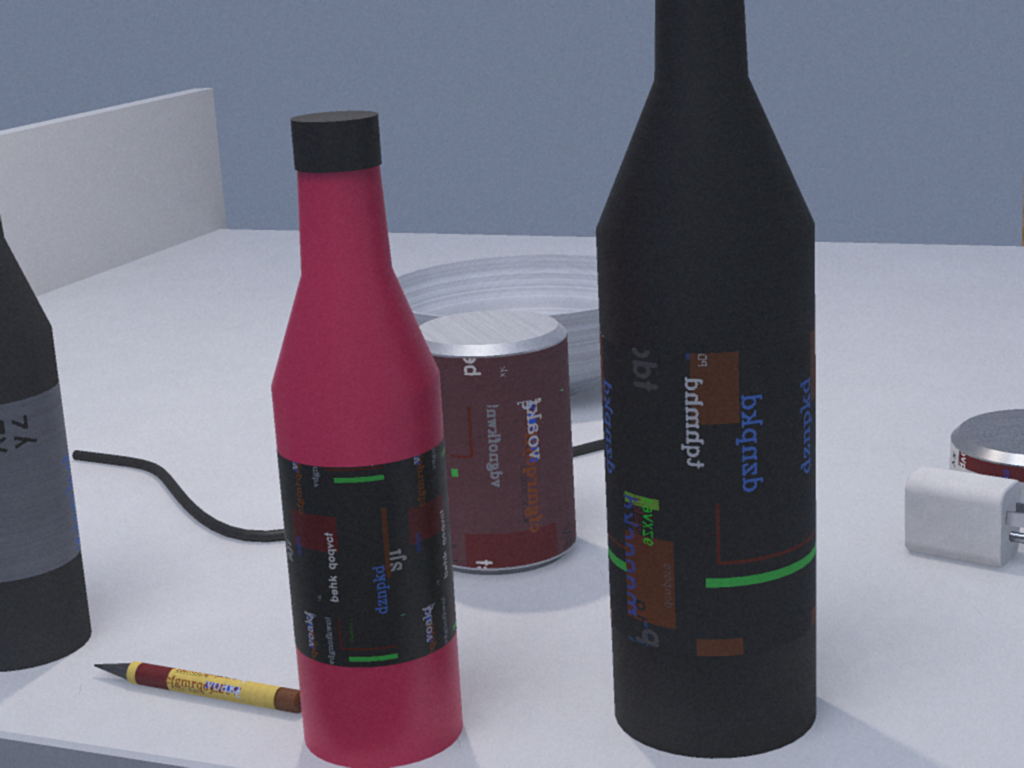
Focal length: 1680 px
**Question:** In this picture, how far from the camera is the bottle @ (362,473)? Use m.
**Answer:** 0.58

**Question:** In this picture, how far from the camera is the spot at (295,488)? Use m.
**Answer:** 0.59

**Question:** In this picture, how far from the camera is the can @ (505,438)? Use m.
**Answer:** 0.76

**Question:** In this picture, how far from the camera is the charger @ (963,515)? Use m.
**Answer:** 0.75

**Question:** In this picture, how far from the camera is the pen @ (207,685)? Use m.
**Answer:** 0.67

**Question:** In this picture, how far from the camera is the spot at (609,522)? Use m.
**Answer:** 0.61

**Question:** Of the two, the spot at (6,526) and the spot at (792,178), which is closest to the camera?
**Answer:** spot at (792,178)

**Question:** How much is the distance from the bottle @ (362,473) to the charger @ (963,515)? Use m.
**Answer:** 0.31

